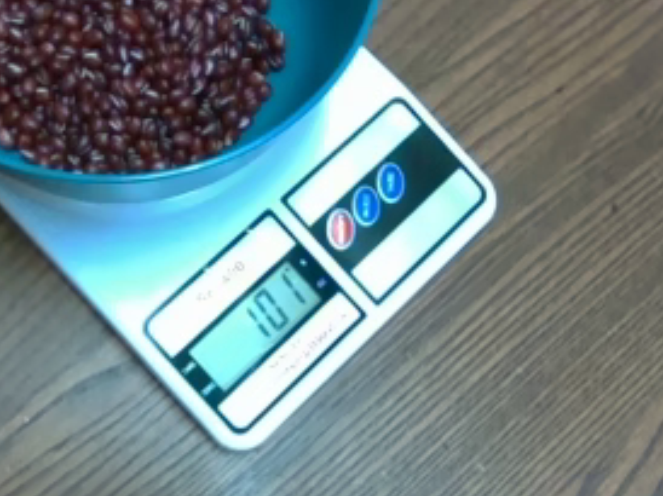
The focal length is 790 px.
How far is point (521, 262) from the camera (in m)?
0.328
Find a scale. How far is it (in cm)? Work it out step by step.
Position in the image: (248, 277)
Edges: (99, 311), (376, 58)
Apparent size = √((376 - 99)² + (311 - 58)²) = 375 px
Actual size ≈ 15.1 cm
Distance from the camera = focal length × actual size / apparent size = 790 × 15.1 / 375 = 31.8 cm
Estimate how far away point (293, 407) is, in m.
0.292
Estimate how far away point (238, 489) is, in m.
0.298
